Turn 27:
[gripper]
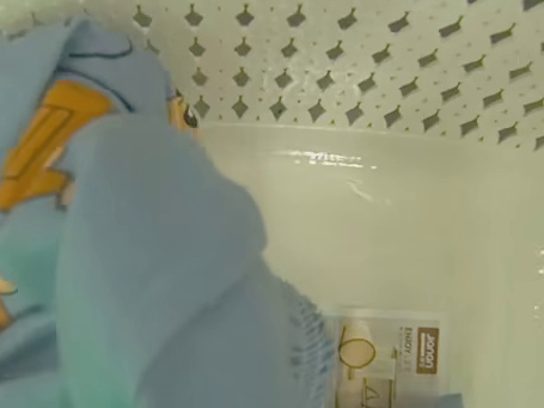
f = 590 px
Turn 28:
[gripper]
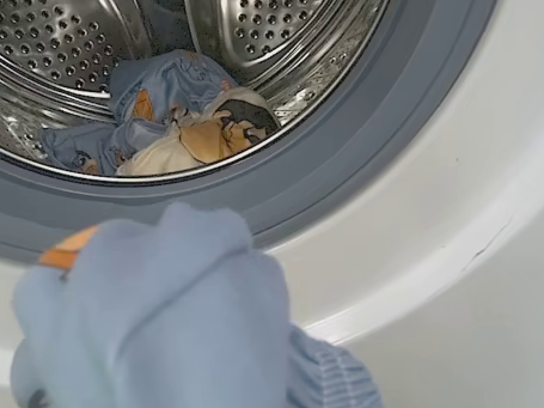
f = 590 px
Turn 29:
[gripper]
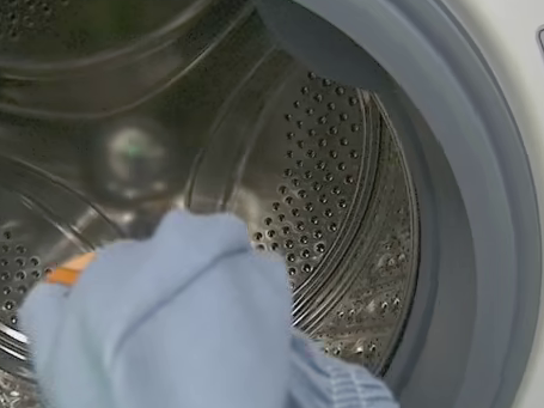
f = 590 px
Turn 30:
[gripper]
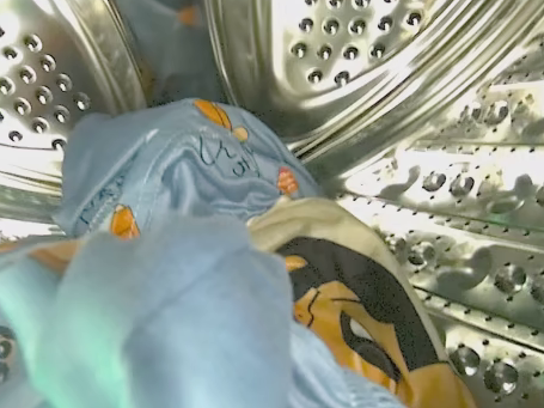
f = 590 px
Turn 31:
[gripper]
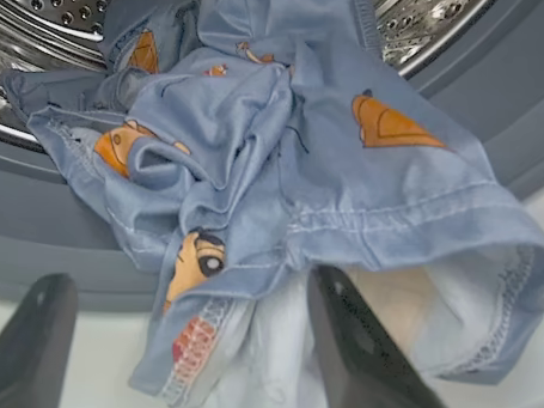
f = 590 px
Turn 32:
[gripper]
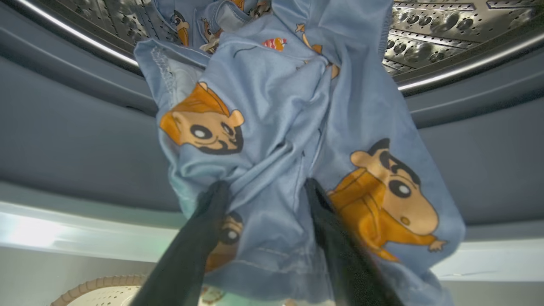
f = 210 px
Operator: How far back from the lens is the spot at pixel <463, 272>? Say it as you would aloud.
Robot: five inches
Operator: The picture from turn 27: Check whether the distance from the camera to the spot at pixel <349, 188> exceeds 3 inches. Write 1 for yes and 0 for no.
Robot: 1
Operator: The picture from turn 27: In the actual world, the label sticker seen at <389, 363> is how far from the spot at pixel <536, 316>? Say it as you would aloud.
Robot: two inches
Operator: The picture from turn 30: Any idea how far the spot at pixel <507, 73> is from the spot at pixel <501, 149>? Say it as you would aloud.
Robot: two inches
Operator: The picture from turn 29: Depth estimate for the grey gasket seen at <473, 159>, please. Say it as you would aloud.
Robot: eight inches
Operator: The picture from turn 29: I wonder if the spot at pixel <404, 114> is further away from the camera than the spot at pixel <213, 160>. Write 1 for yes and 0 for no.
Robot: 0
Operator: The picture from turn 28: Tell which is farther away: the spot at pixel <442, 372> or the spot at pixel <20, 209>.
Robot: the spot at pixel <442, 372>
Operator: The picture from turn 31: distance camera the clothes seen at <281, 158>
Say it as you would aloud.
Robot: eight inches
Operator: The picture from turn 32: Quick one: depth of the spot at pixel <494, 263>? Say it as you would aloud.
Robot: five inches
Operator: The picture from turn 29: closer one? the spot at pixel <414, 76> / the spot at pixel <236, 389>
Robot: the spot at pixel <236, 389>
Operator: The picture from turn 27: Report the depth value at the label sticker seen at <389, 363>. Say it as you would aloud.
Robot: eight inches
